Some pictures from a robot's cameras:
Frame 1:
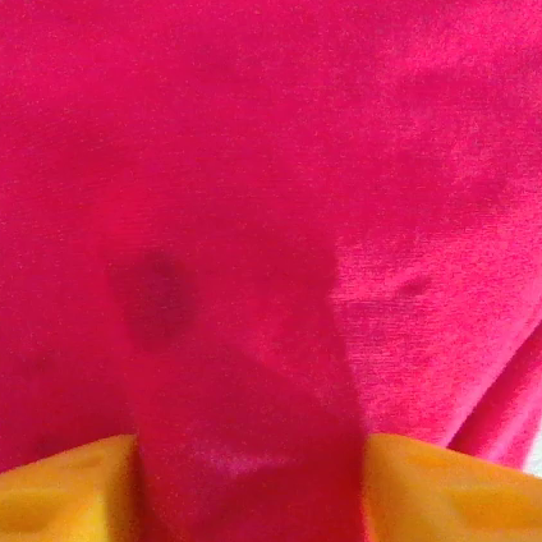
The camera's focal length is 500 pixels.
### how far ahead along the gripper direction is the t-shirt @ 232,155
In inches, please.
1.2 inches

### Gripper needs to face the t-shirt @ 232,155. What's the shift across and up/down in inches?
left 0.2 inches, up 2.0 inches

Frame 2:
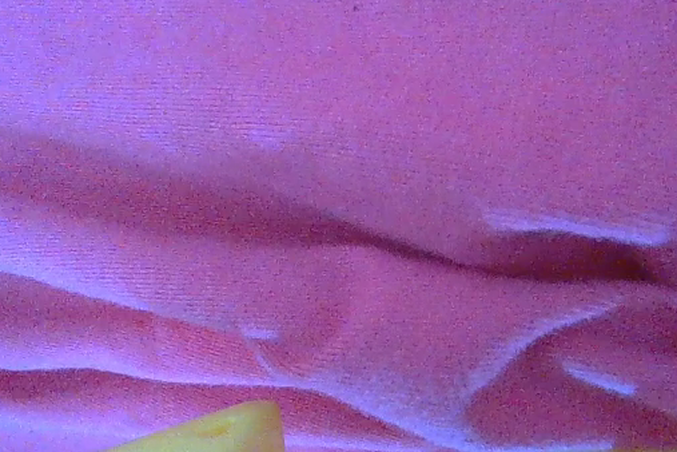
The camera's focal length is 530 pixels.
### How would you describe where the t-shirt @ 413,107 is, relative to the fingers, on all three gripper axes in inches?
left 0.0 inches, up 2.2 inches, forward 0.2 inches

